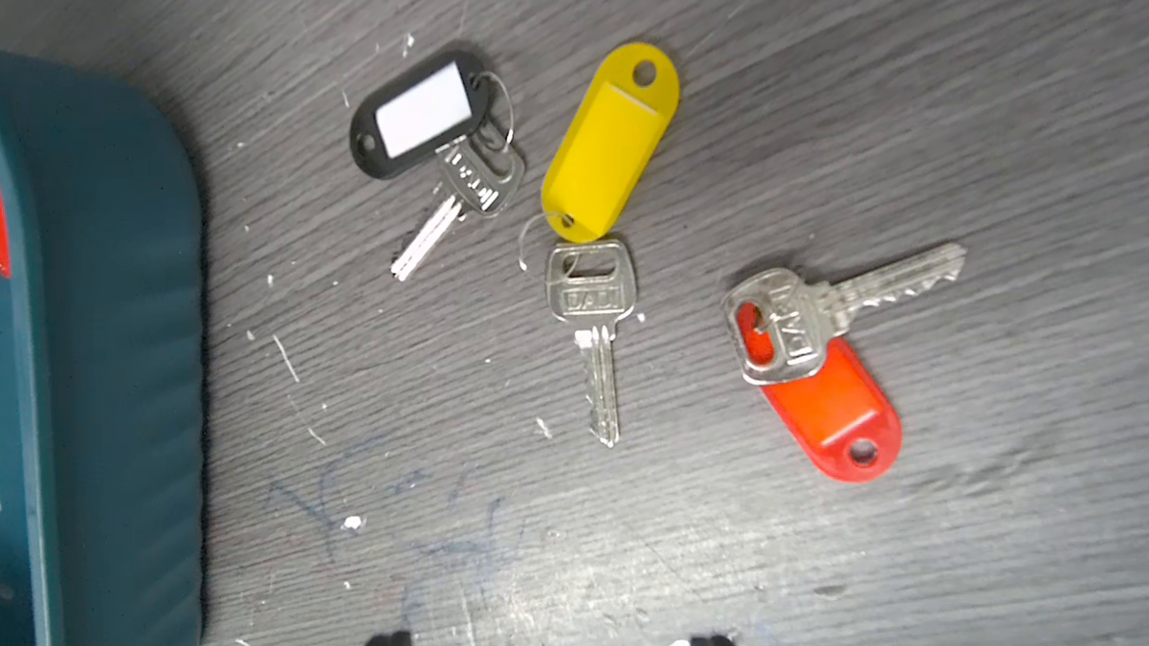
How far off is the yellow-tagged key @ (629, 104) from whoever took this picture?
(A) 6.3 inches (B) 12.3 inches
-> (A)
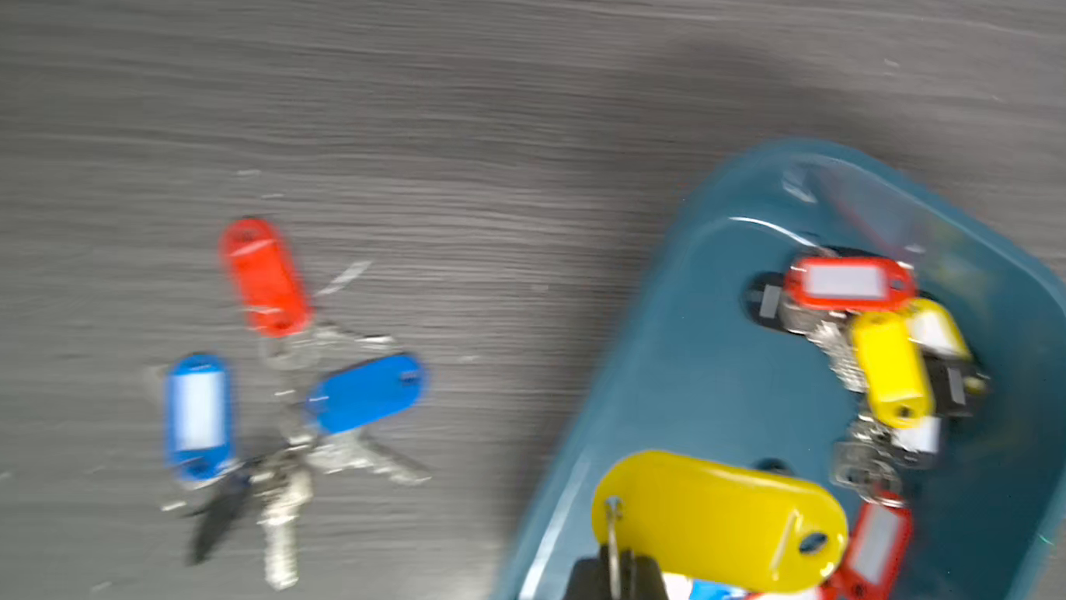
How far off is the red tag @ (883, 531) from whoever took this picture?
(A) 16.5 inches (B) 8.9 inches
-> (B)
